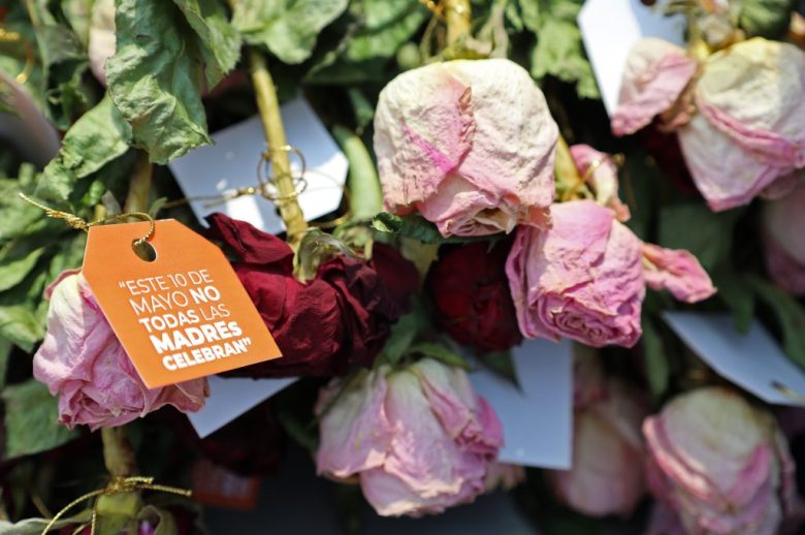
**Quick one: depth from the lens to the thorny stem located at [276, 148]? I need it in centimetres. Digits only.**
33.0

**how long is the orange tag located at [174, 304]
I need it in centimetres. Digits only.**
4.8

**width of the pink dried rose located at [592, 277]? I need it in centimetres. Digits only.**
3.6

